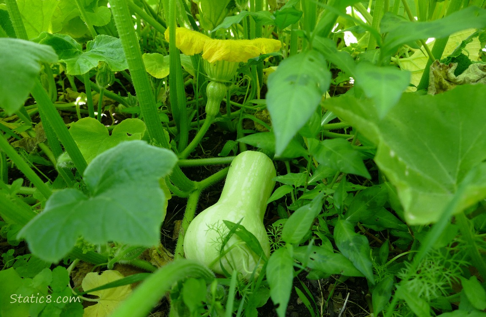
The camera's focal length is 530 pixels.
### I'd like to know which is nearer the camera: the young green squash or the large green leaf at (106, 203). Reply in plain English.
That would be the large green leaf.

### Hey, how wide's the young green squash (centimeters)? Reply in plain English.
The young green squash: about 8.2 cm.

### How far does the camera sit from the yellow squash blossom (centimeters)? Reply in plain English.
66.7 cm from the camera.

### how far the yellow squash blossom at (222, 47) from the large green leaf at (106, 203)
Use centimeters. Reply in plain English.
Approximately 27.5 cm.

